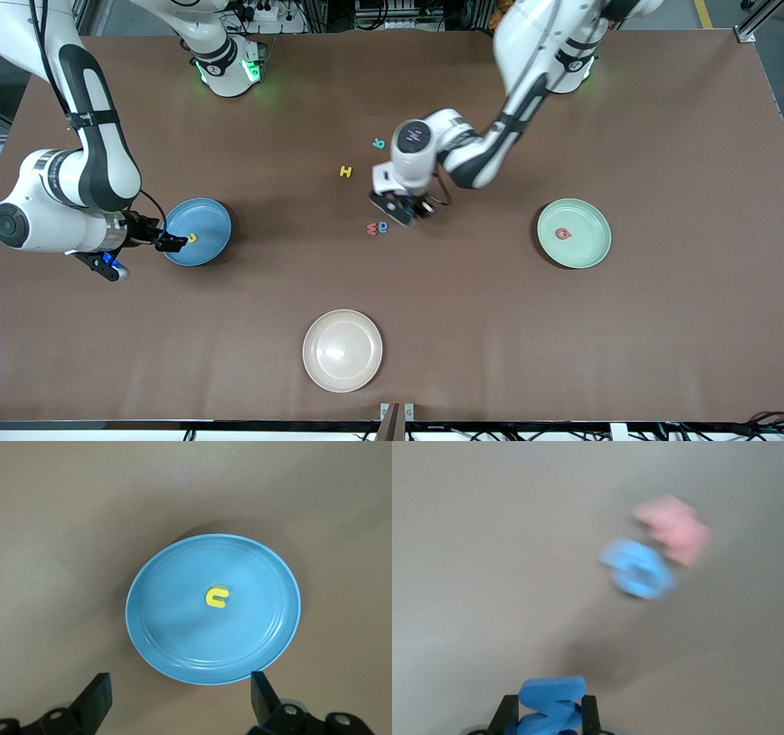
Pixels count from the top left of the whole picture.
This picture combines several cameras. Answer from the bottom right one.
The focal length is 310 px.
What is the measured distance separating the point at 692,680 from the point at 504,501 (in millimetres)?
161

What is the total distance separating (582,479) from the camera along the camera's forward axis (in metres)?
0.190

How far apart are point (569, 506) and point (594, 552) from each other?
31 mm

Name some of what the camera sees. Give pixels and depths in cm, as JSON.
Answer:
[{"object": "red letter", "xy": [675, 529], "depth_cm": 18.8}, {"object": "blue zigzag letter", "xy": [551, 721], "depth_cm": 14.0}]

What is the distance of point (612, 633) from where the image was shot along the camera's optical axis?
196 mm

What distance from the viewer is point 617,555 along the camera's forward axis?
0.193 m

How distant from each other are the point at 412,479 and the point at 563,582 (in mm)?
112

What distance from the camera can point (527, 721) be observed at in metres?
0.143

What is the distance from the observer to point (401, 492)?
0.614 feet

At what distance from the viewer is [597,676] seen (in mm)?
197

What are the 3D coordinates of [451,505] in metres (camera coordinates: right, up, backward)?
(-0.084, 0.051, -0.188)

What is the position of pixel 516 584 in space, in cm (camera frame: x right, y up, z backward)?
(-4.5, 0.2, -19.2)

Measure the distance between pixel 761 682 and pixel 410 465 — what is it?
256 mm

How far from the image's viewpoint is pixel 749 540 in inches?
7.66

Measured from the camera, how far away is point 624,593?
0.639 feet
